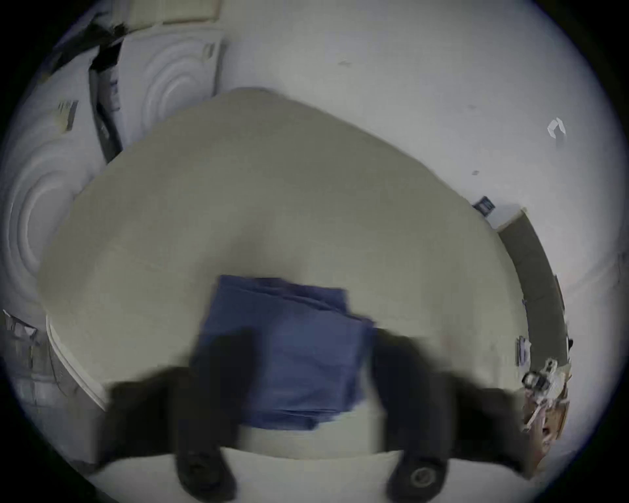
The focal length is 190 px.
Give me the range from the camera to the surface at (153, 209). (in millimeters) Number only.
250
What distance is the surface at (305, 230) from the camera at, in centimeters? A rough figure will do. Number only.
34
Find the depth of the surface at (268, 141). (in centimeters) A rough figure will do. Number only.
46
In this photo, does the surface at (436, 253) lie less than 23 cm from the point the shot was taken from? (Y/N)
N
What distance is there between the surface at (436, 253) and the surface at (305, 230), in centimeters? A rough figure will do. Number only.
39
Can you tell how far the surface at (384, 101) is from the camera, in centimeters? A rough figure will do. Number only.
66
